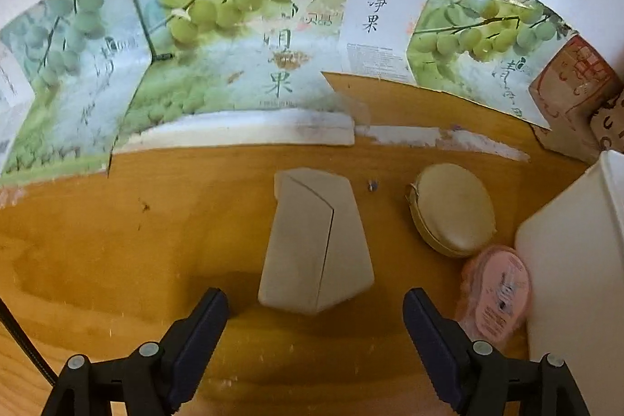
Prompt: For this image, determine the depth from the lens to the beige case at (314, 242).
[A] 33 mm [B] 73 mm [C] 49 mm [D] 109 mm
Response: D

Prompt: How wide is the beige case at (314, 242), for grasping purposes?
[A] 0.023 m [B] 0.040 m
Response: B

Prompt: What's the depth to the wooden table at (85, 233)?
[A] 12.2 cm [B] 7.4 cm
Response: A

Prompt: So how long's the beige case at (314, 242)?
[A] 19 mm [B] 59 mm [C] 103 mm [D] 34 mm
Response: B

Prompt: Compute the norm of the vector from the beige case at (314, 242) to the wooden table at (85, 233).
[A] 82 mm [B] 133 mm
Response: B

